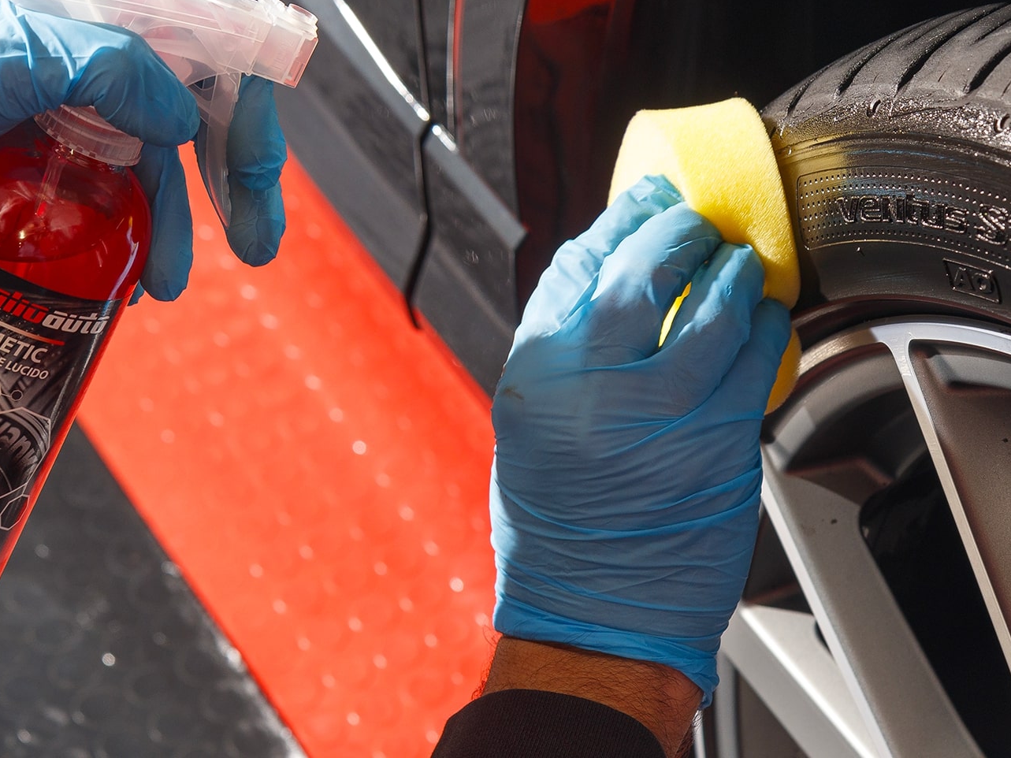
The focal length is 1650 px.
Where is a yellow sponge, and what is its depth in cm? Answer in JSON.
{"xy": [722, 191], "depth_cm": 50.8}
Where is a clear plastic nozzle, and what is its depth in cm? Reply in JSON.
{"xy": [172, 28], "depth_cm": 49.9}
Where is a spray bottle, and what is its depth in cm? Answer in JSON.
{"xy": [0, 345], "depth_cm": 48.2}
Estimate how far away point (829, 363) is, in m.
0.518
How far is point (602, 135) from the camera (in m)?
0.586
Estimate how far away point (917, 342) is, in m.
0.478
